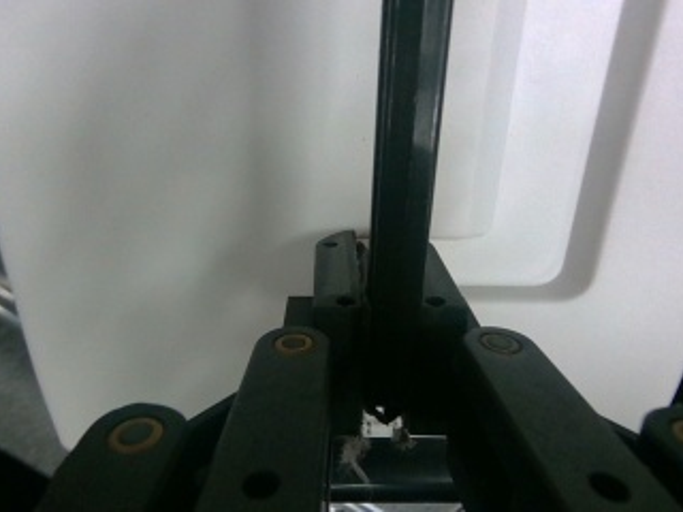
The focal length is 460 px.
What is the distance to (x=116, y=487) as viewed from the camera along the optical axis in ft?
0.16

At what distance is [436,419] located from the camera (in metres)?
0.08

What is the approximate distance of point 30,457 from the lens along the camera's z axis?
1.05 m

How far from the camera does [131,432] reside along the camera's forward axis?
0.06 meters

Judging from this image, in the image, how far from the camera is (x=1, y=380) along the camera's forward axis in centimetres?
98.9

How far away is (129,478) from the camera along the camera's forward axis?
0.05 metres
